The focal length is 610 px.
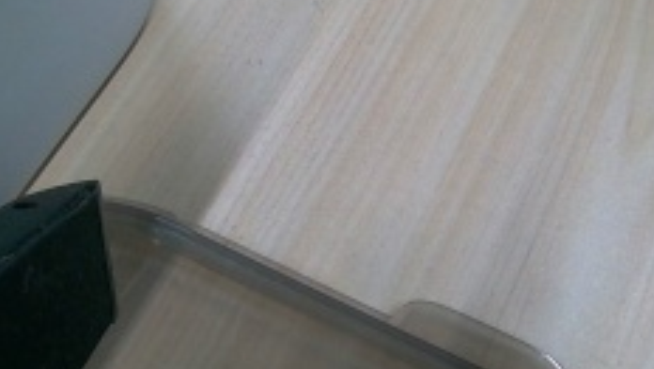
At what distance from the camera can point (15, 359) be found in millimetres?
66

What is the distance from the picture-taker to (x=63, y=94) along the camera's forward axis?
0.16 metres

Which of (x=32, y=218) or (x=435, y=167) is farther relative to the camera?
(x=435, y=167)

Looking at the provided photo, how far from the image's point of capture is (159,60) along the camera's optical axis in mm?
176

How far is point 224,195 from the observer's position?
0.16 metres

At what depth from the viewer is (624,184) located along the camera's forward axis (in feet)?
0.52

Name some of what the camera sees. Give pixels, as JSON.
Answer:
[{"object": "clear plastic lid", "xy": [474, 353]}]

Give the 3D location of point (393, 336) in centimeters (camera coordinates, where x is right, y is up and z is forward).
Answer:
(1.6, -3.6, 14.5)

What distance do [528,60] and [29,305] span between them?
0.481 ft

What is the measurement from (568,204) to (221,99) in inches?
3.83

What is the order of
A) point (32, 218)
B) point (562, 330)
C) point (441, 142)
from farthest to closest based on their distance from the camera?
point (441, 142)
point (562, 330)
point (32, 218)

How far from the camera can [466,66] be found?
17.3 centimetres

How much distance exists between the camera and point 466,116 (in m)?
0.17

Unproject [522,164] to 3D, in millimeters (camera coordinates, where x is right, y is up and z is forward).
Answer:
(53, 5, 161)

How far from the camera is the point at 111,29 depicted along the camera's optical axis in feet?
0.54

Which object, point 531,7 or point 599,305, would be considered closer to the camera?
point 599,305
